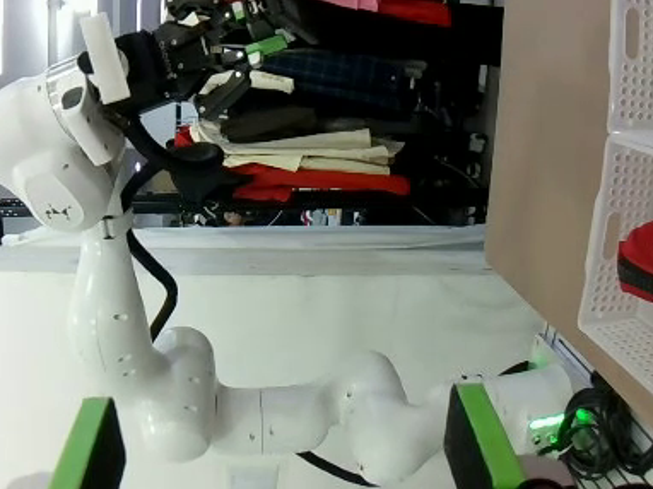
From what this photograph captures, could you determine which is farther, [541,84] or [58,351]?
[58,351]

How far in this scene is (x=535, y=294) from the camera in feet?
2.928

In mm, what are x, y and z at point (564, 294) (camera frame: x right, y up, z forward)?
(329, -70, 812)

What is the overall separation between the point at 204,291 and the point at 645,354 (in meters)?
1.547

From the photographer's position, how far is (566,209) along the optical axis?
803 millimetres

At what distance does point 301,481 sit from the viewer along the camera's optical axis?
1.998 metres

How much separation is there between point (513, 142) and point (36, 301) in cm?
157.8

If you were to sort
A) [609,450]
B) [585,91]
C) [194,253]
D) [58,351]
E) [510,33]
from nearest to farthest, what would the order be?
[585,91] → [609,450] → [510,33] → [58,351] → [194,253]

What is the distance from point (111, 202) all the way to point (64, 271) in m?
1.369

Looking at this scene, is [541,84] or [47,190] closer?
[47,190]

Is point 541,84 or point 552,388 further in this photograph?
point 552,388

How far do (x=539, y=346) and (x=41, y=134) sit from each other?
94.9 centimetres

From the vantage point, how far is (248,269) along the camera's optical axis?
6.537 ft

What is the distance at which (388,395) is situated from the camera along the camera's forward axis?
3.130 feet

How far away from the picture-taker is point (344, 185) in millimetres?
2182

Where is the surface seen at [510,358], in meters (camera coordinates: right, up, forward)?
(0.699, -0.430, 2.261)

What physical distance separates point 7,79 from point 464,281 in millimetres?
2598

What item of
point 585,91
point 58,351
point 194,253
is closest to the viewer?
point 585,91

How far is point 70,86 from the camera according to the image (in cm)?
52.4

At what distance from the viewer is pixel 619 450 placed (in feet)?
2.734

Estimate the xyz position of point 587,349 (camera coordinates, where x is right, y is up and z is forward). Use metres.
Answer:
(0.337, -0.136, 0.747)

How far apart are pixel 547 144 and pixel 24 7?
3.380m

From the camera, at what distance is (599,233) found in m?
0.616
